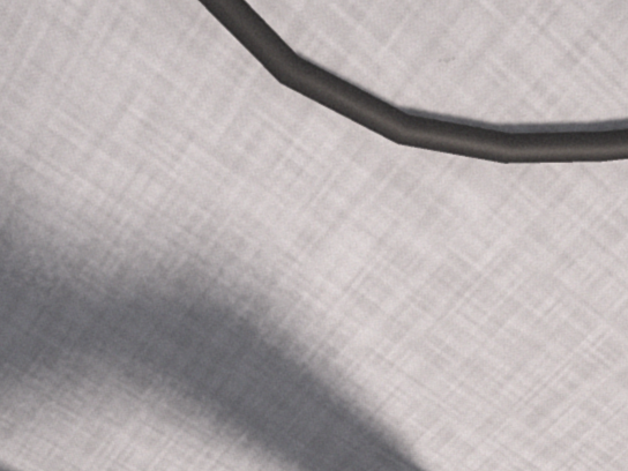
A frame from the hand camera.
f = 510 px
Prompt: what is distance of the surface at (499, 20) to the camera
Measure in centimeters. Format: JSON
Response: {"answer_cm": 8}

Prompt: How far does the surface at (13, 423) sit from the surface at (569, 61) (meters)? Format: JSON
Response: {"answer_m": 0.12}

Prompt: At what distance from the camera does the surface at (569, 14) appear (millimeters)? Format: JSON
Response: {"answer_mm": 77}

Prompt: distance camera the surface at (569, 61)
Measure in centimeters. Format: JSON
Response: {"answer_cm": 8}

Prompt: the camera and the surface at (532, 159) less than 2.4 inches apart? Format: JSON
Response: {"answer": false}

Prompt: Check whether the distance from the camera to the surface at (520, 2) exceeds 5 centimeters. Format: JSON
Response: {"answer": true}

